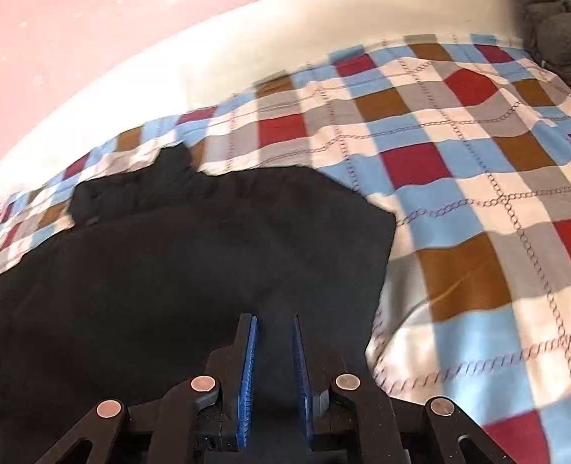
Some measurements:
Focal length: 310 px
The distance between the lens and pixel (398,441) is 2 inches.
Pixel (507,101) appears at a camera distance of 13 inches.
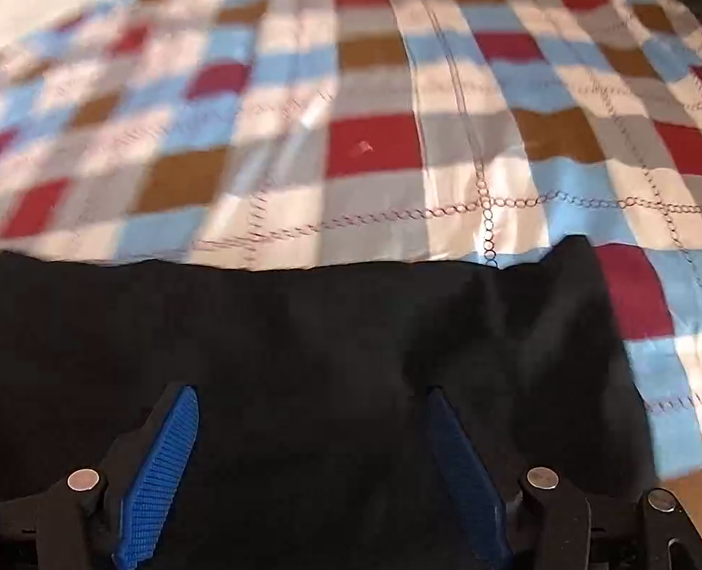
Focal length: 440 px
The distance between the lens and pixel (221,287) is 9 inches.
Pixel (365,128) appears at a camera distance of 13 inches.
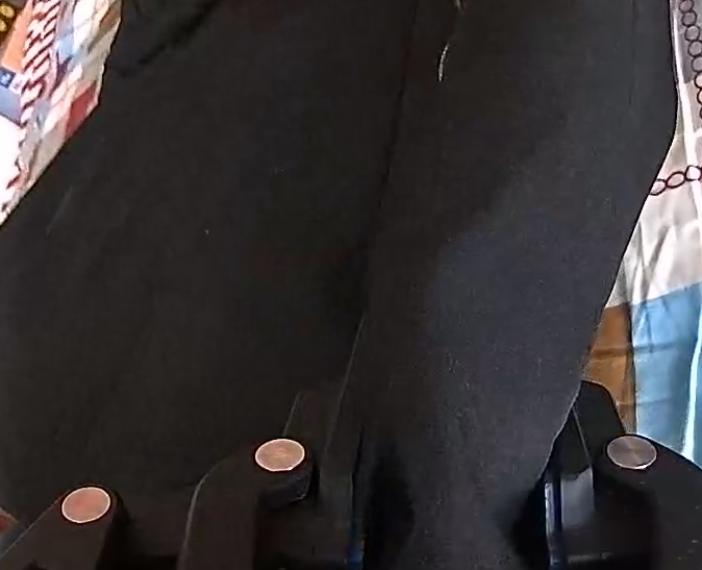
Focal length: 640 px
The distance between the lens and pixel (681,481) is 3 inches.
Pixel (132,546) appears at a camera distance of 3 inches.
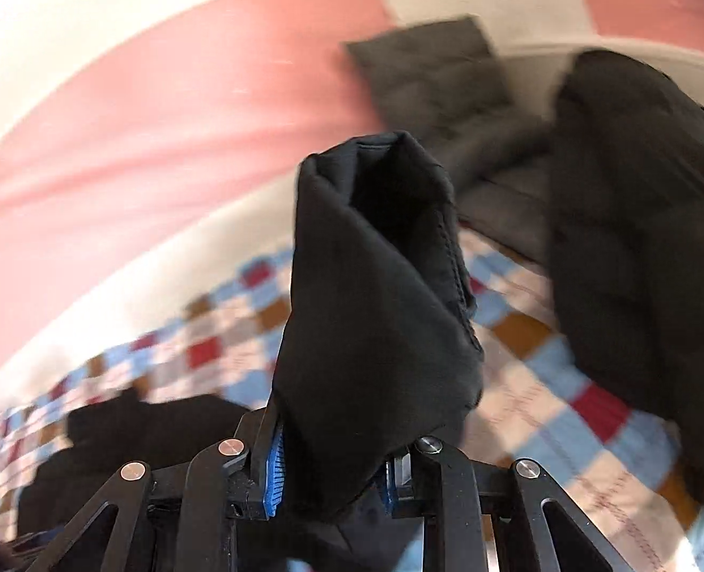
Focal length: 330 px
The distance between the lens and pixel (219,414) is 14 inches.
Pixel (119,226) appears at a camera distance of 22 inches.
